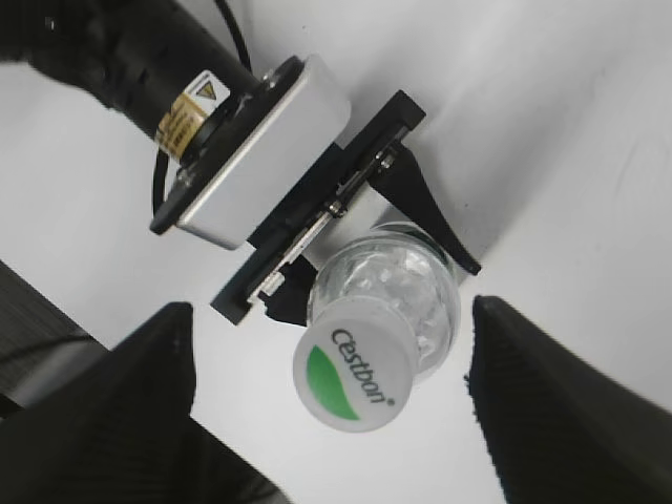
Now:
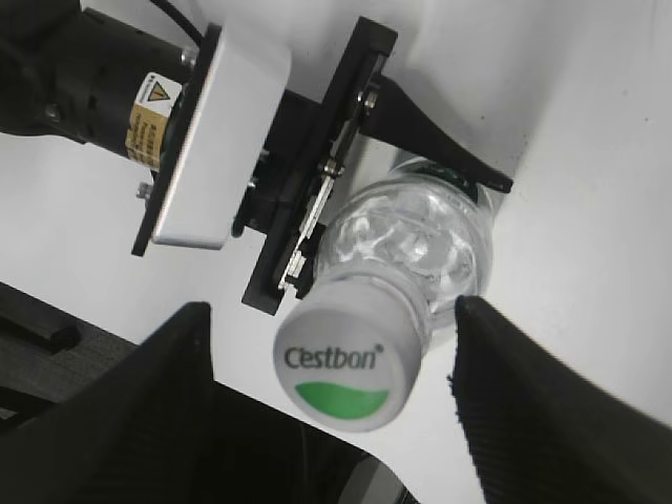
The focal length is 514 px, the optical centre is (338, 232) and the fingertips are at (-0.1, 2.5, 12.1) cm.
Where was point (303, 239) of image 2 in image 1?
[285, 263]
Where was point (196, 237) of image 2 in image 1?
[219, 234]
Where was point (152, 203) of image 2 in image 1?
[190, 192]
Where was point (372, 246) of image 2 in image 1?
[371, 285]
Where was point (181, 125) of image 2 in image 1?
[239, 133]
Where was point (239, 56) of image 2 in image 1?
[316, 95]
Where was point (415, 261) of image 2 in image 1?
[405, 307]
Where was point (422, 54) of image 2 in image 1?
[434, 135]
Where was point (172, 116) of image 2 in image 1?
[215, 116]
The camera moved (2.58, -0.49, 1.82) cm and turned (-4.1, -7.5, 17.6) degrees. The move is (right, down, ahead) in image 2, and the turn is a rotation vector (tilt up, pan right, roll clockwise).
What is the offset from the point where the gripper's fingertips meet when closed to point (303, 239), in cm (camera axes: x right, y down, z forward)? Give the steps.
Match in image 1: (285, 263)
Lens distortion: small
Corrected for the turn = (285, 263) rotated by (4.1, 7.5, -17.6) degrees = (358, 231)
Disparity in x = 358 − 303 = 55 px
Pixels from centre = 358 − 338 = 20 px
Depth = (focal length × move right − pixels from centre × move ahead) ÷ disparity = (514 × 2.58 − 20 × 1.82) ÷ 55 = (1326.12 − 36.4) ÷ 55 = 1289.72 ÷ 55 = 23.4 cm
Right of the camera = (x − centre x) × depth ÷ focal length = (303 − 338) × 23.4 ÷ 514 = -1.6 cm
Down from the camera = (y − centre y) × depth ÷ focal length = (239 − 232) × 23.4 ÷ 514 = 0.3 cm
Offset = (right, down, depth) − fingertips = (-1.6, 0.3, 23.4) − (-0.1, 2.5, 12.1) = (-1.5, -2.2, 11.3) cm
Between the fingers? no
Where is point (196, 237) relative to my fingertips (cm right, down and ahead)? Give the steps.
Match in image 1: (219, 234)
Lens distortion: small
Corrected for the turn = (219, 234) rotated by (4.1, 7.5, -17.6) degrees = (288, 223)
Disparity in x = 288 − 196 = 92 px
Pixels from centre = 288 − 338 = -50 px
Depth = (focal length × move right − pixels from centre × move ahead) ÷ disparity = (514 × 2.58 − (-50) × 1.82) ÷ 92 = (1326.12 − (-91)) ÷ 92 = 1417.12 ÷ 92 = 15.4 cm
Right of the camera = (x − centre x) × depth ÷ focal length = (196 − 338) × 15.4 ÷ 514 = -4.3 cm
Down from the camera = (y − centre y) × depth ÷ focal length = (237 − 232) × 15.4 ÷ 514 = 0.1 cm
Offset = (right, down, depth) − fingertips = (-4.3, 0.1, 15.4) − (-0.1, 2.5, 12.1) = (-4.2, -2.4, 3.3) cm
Between the fingers? no
